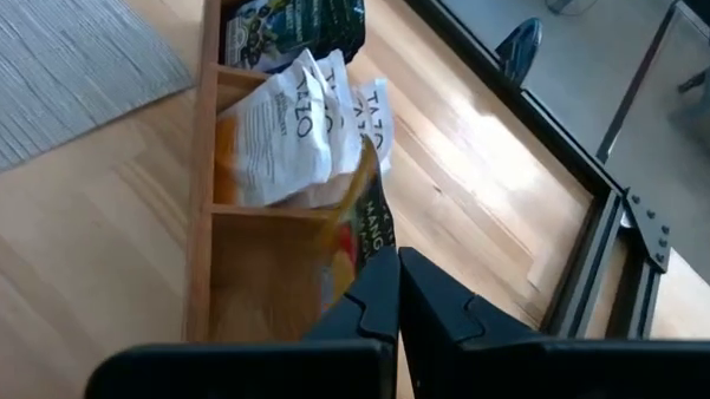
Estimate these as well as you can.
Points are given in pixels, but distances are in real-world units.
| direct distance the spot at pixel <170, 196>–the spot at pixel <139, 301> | 5.6cm |
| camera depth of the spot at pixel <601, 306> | 30.5cm |
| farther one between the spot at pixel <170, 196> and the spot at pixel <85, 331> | The spot at pixel <170, 196> |
